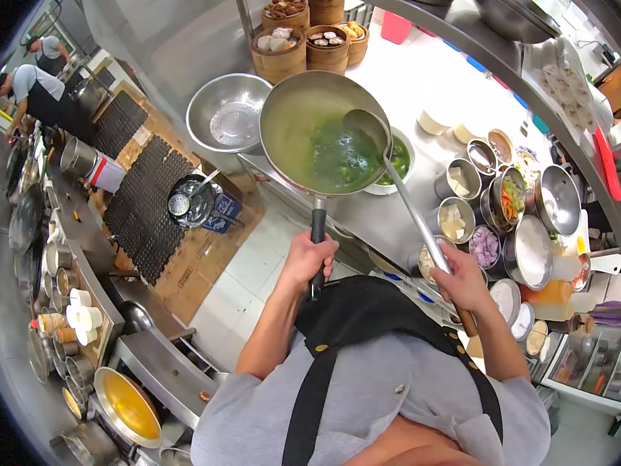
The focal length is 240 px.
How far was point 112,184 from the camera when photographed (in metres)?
1.451

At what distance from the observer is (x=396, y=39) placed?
158.7 centimetres

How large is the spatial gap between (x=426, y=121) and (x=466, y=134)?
0.147 m

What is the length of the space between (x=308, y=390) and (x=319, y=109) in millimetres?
498

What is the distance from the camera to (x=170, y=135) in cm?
157.4

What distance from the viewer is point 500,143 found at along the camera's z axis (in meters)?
0.583

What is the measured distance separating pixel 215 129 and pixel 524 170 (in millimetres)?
1014

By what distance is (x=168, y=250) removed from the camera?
1.432m

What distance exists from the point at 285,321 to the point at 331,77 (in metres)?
0.472

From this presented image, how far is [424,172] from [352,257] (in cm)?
49.6

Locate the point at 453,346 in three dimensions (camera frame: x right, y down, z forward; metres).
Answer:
(0.186, 0.154, 0.252)

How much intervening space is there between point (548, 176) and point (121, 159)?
2636 millimetres

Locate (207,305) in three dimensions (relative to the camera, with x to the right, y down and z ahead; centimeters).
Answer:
(-67.0, 46.8, 140.6)

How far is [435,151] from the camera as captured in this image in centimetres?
66.1

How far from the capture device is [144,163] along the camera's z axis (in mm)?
1516

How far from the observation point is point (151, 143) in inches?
60.93

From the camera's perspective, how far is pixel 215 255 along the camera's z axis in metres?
1.437

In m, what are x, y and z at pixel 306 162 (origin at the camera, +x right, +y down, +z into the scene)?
(-0.011, -0.152, 0.508)
